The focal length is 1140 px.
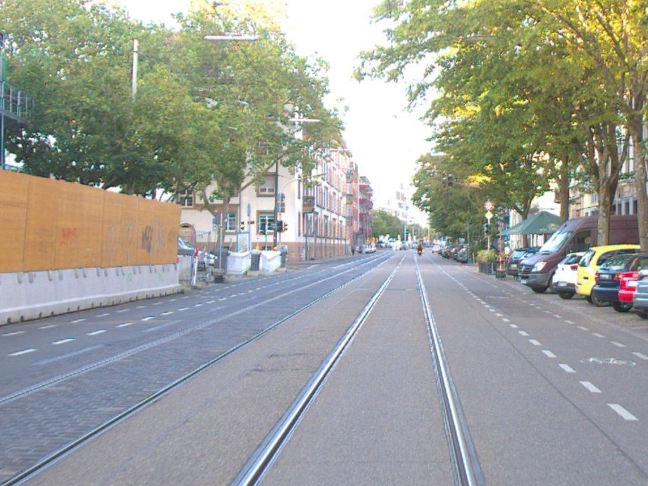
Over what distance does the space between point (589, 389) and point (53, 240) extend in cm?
1729

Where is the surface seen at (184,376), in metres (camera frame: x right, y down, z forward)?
(-1.67, 1.54, 14.00)

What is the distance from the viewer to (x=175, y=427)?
10.0 meters

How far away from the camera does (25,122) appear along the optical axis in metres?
46.2

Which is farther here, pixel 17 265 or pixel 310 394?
pixel 17 265

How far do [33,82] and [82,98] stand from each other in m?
2.12

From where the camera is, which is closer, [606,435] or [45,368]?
[606,435]

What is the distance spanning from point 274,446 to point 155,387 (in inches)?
172

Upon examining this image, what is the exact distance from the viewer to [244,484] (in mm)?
7595

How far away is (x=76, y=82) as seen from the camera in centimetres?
4977

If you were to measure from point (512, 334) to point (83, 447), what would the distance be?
12288 mm

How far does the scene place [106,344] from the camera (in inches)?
751

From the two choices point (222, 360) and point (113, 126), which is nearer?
point (222, 360)

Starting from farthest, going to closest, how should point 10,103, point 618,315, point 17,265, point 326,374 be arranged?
point 10,103
point 618,315
point 17,265
point 326,374

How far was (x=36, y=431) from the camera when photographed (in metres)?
9.96

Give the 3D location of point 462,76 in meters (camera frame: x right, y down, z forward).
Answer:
(5.61, -6.43, 45.71)

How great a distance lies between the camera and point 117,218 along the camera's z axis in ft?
107

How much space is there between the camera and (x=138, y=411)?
11208mm

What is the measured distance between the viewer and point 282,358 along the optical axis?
15899mm

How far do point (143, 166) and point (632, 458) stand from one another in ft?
137

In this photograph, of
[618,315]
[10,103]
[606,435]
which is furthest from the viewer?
[10,103]

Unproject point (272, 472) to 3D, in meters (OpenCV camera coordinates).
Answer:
(-0.34, 1.48, 7.78)

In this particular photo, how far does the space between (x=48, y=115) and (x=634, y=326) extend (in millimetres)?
28151
